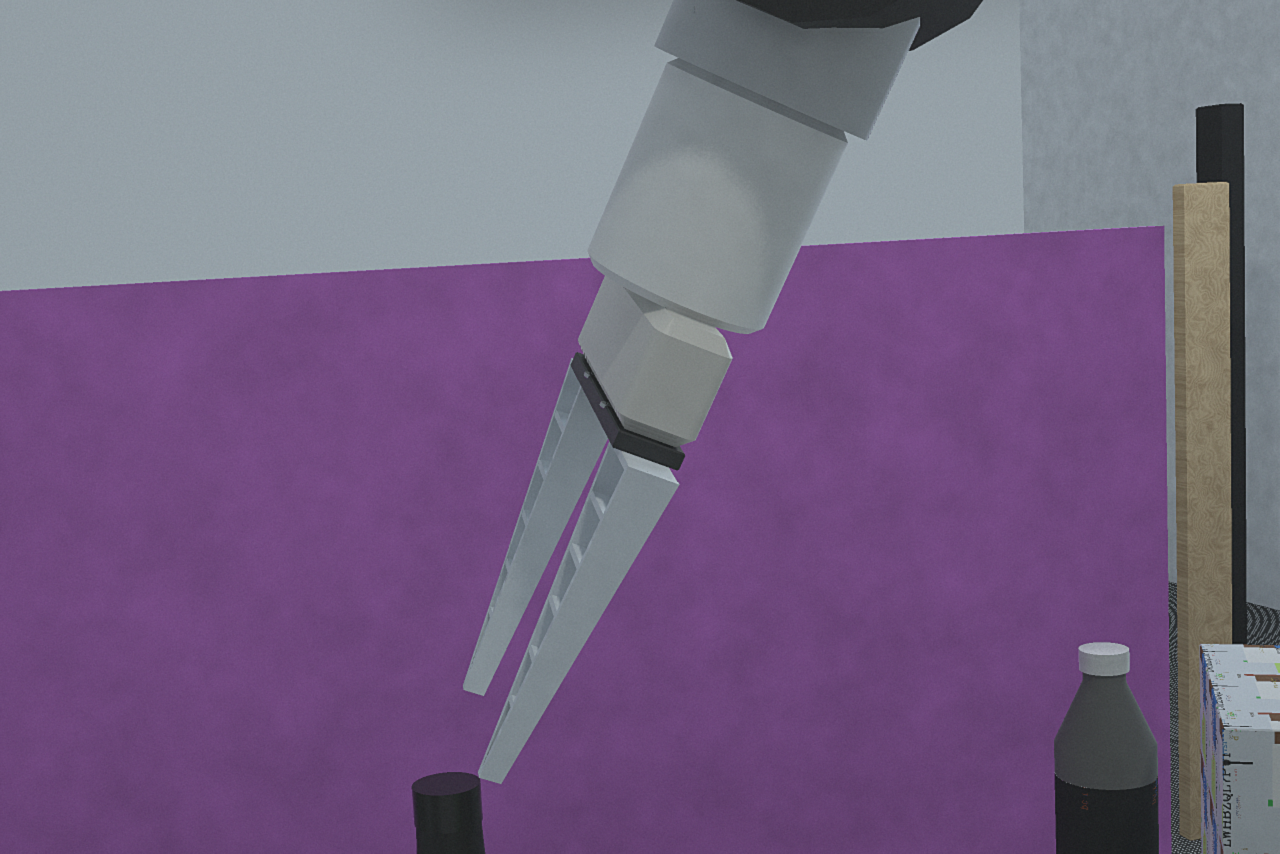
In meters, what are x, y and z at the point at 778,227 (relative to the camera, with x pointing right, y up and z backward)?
(0.043, 0.062, -0.502)

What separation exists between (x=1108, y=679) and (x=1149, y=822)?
9.0 centimetres

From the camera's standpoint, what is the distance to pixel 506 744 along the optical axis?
0.53 meters

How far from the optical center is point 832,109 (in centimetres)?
48.7

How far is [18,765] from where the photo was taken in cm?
109.6

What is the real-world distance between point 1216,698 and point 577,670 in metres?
0.52

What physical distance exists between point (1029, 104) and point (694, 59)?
5764 millimetres

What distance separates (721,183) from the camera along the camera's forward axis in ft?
1.61

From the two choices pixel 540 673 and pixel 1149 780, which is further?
pixel 1149 780

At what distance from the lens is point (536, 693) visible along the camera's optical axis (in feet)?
1.71

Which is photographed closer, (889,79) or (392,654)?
(889,79)

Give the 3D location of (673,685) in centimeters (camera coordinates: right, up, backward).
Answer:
(2.5, -19.7, -123.1)

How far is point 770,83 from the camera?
1.574ft

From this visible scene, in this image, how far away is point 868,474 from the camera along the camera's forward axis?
1.26 meters

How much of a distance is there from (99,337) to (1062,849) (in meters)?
0.71

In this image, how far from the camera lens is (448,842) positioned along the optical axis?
2.282 ft

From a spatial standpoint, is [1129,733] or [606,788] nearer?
[1129,733]

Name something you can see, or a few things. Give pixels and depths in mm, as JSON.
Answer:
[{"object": "bottle", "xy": [1105, 763], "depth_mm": 974}]
